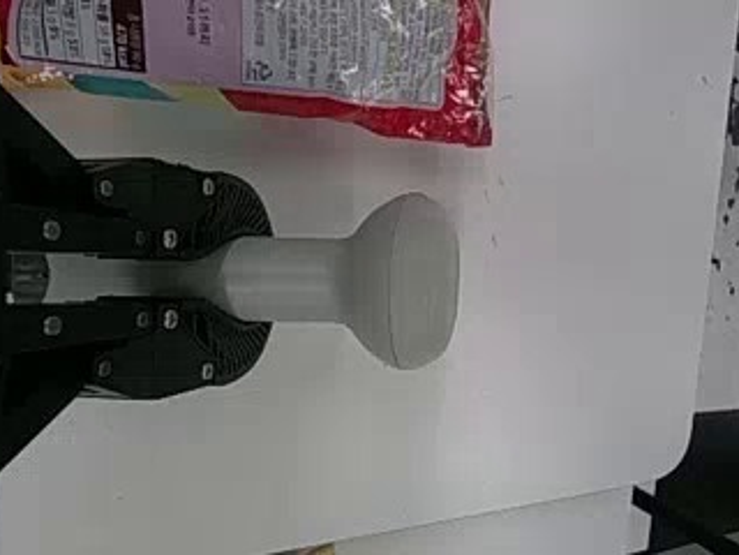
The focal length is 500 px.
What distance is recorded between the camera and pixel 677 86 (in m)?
0.35

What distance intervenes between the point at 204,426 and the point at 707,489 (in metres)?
1.89

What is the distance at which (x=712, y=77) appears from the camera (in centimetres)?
36.1

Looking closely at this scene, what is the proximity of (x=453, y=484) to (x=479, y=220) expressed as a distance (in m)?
0.17

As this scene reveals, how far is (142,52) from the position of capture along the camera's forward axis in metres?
0.20

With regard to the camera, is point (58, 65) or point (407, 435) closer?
point (58, 65)

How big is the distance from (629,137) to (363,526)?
0.31m

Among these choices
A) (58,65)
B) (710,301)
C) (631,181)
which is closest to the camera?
(58,65)

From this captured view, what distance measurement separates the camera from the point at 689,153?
360 millimetres

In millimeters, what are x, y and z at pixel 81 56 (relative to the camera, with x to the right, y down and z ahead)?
(-103, -80, 192)

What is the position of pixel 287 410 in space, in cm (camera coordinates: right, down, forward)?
(-4.3, 7.1, 27.6)

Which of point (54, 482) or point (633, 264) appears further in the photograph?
point (633, 264)

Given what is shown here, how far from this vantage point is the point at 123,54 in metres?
0.20

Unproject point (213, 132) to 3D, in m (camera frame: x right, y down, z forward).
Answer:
(-0.074, -0.070, 0.251)

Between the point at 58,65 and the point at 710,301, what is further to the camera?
the point at 710,301

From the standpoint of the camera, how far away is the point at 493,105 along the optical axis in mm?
271

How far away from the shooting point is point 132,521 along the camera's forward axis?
257 mm

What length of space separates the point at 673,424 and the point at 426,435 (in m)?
0.23

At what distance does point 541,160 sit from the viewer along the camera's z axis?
31.5 centimetres

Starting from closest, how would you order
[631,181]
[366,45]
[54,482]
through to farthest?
[366,45] → [54,482] → [631,181]

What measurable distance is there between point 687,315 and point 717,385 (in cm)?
148.6

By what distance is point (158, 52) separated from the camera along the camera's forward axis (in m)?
0.20

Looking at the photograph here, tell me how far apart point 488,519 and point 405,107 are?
12.11 inches
